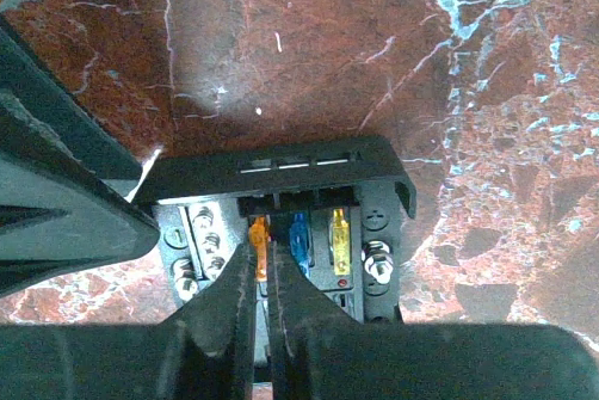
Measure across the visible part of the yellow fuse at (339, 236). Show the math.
Physical size ≈ 2.2 cm
Edge pixels: (339, 209), (341, 275)
Size in pixels = √((341 - 339)² + (275 - 209)²) = 66 px
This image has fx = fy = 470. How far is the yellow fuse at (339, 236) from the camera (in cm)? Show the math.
Distance = focal length · physical size / size in pixels = 470 · 2.2 / 66 = 15.7 cm
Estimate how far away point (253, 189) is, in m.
0.137
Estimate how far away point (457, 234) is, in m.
0.180
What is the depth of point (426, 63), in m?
0.147
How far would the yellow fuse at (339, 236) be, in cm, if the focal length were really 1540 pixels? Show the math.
Distance = focal length · physical size / size in pixels = 1540 · 2.2 / 66 = 51.3 cm
